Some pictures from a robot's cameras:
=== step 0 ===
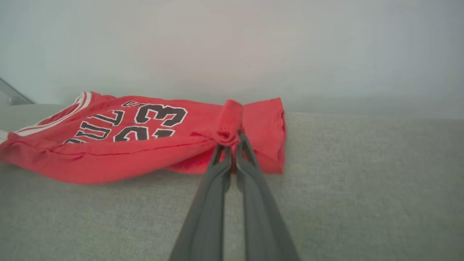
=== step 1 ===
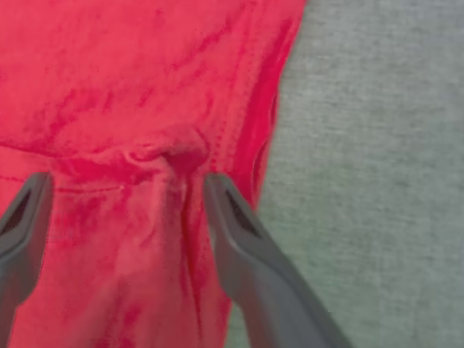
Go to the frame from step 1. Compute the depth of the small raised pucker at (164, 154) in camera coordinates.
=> 115 mm.
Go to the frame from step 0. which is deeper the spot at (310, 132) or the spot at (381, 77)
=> The spot at (381, 77).
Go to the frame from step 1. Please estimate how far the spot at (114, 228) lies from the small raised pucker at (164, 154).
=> 28 mm.
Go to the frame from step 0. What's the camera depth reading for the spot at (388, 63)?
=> 307 mm.
